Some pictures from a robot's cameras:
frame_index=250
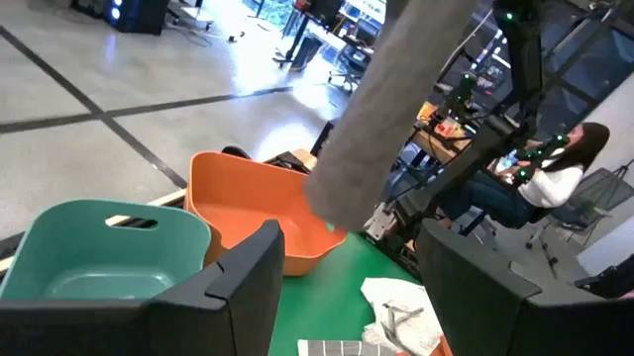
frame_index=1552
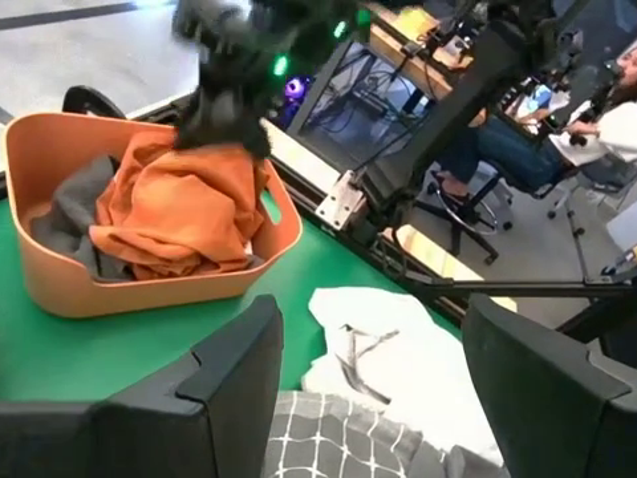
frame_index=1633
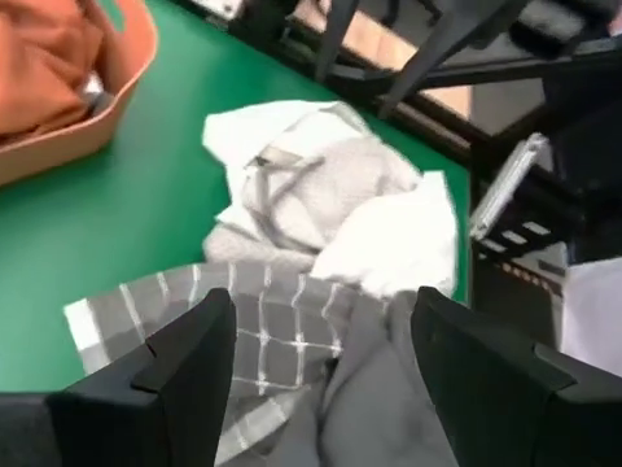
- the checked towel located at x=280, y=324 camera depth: 0.328 m.
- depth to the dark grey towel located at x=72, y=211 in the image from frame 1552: 0.423 m.
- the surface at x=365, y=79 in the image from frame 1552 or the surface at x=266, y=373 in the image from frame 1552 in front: The surface at x=266, y=373 in the image from frame 1552.
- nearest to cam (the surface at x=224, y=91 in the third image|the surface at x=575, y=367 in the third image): The surface at x=575, y=367 in the third image.
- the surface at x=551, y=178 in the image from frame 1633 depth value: 0.696 m.
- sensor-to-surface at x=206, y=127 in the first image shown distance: 2.423 m.
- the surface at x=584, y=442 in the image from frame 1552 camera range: 0.060 m.
